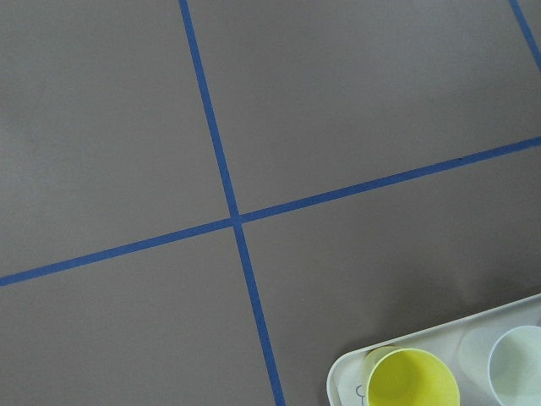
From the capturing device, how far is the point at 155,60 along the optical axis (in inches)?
19.28

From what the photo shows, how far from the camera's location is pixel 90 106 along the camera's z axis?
0.480 m

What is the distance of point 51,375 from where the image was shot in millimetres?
420

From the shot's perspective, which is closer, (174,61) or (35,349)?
(35,349)

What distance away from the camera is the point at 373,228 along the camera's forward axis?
1.442 feet

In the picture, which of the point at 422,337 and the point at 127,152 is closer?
the point at 422,337

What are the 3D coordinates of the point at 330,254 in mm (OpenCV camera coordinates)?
(66, 54, 436)

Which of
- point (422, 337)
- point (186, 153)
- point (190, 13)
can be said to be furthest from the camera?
point (190, 13)

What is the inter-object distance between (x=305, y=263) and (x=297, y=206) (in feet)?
0.211

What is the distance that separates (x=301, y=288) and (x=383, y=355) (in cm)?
11.3

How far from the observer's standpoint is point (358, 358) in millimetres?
411

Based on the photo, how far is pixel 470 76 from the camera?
1.544 feet

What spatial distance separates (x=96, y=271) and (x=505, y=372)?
1.476ft

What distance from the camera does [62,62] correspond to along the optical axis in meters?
0.493

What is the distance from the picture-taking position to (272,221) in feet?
1.461

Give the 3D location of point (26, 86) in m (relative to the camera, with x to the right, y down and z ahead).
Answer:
(-0.305, -0.148, 0.488)

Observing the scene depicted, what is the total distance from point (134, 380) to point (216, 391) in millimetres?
88

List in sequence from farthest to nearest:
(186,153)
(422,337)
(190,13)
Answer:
1. (190,13)
2. (186,153)
3. (422,337)

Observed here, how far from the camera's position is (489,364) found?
325 millimetres

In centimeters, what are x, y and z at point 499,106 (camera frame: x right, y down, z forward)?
(26.9, -11.6, 46.2)

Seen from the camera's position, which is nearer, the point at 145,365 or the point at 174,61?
the point at 145,365

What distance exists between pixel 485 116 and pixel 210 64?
33.5cm

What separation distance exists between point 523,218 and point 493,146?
0.088 meters
